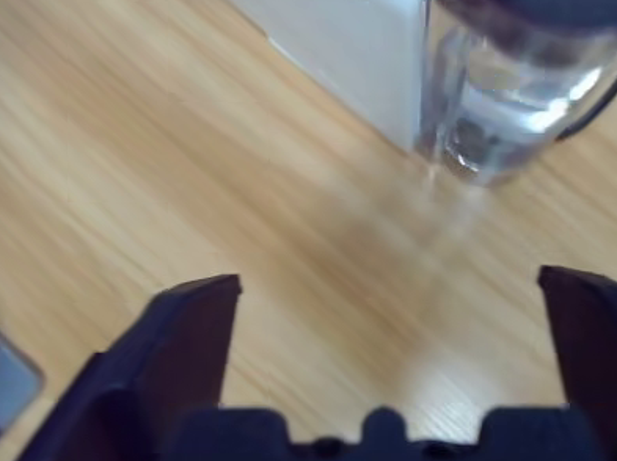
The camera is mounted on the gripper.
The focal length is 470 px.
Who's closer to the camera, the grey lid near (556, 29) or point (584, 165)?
The grey lid near (556, 29)

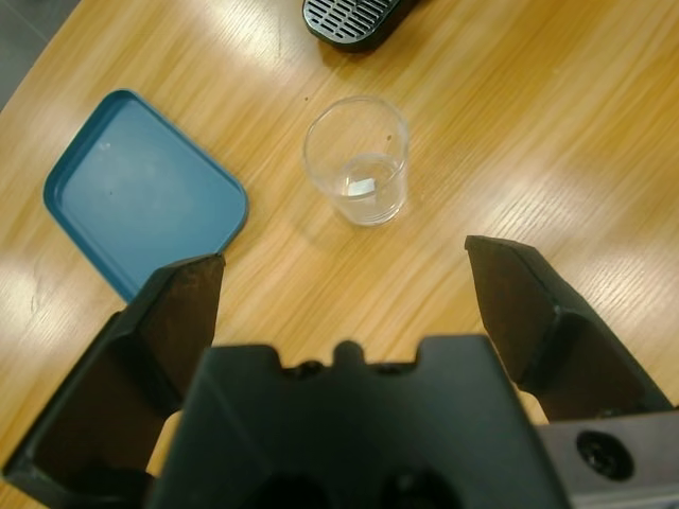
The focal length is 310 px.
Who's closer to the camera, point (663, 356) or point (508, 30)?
Point (663, 356)

